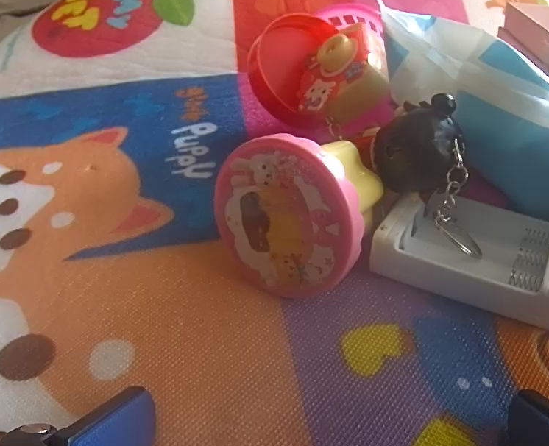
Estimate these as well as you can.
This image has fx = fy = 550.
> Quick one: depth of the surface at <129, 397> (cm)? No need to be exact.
13 centimeters
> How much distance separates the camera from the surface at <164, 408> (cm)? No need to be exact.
16 centimeters
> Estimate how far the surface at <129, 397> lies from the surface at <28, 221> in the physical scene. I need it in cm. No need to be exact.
15 centimeters
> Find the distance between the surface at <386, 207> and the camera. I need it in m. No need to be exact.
0.20 meters
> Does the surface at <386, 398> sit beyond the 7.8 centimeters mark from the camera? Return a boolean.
true
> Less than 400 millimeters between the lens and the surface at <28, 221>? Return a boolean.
true
